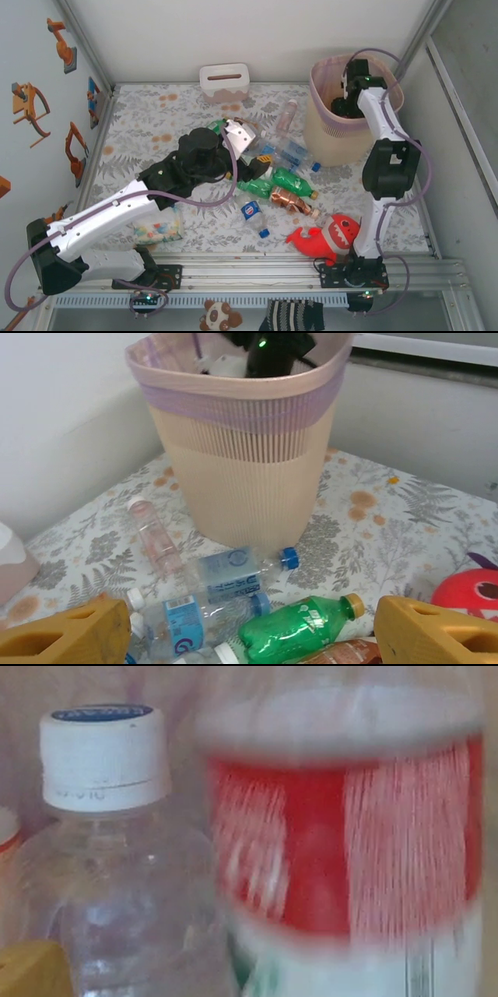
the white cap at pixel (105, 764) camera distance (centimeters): 13.4
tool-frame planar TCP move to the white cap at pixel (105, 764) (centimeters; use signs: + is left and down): (+4.3, -1.1)
